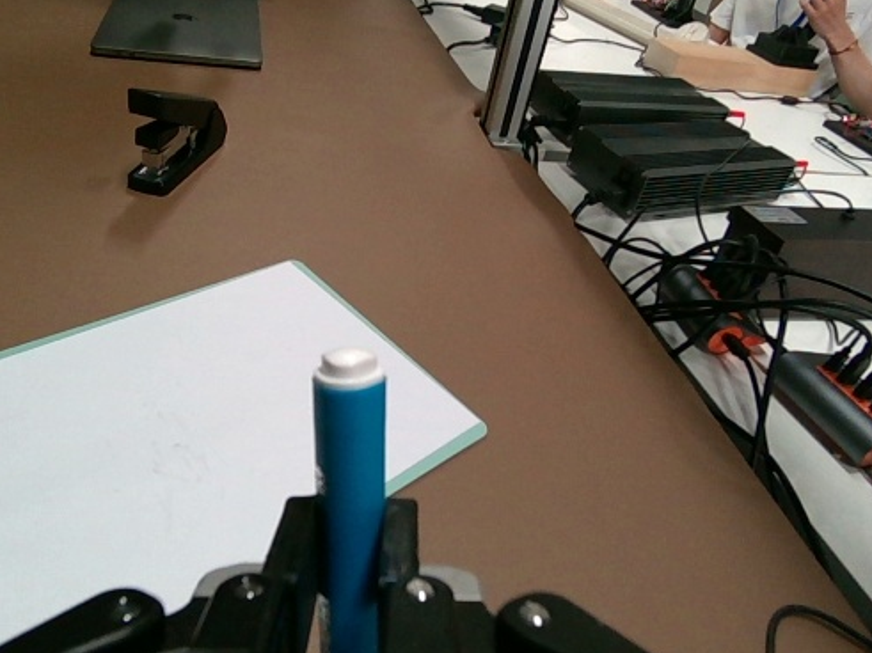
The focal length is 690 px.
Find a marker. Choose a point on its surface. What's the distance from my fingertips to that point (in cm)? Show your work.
Where the fingertips would meet: at (355, 544), depth ≈ 16.4 cm
Marker: at (350, 487), depth ≈ 14.0 cm
Forward = object depth − fingertip depth = 14.0 − 16.4 = -2.4 cm
Right of the fingertips ≈ 0.1 cm
Down from the fingertips ≈ -2.0 cm
Total distance = √(forward² + right² + down²) = √((-2.4)² + 0.1² + (-2.0)²) = 3.1 cm
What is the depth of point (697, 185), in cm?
74.8
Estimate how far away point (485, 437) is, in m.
0.44
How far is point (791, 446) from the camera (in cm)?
49.3
